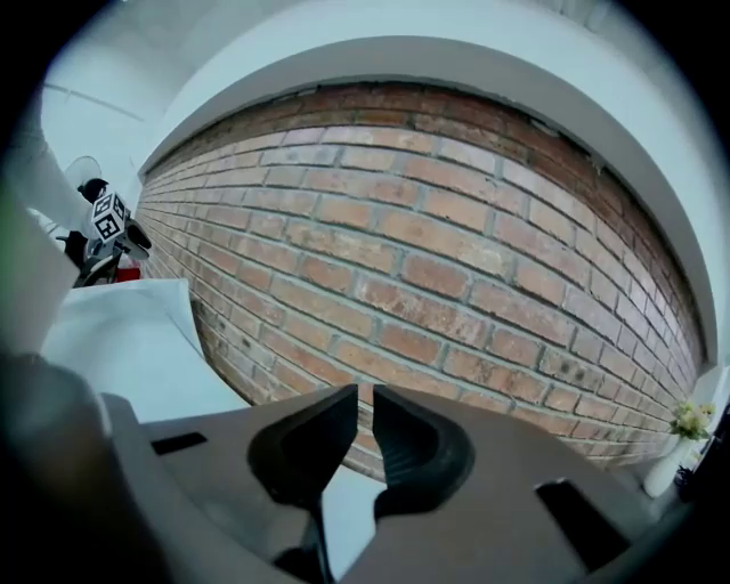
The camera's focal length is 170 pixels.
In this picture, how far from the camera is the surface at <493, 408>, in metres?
Roughly 0.24 m.

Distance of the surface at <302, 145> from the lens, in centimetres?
Somewhere near 31 cm.

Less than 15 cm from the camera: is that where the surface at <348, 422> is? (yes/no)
Yes.

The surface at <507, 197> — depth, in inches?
It's roughly 9 in from the lens.

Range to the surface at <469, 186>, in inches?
9 in from the camera.

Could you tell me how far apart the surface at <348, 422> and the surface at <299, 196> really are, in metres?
Just about 0.38 m.

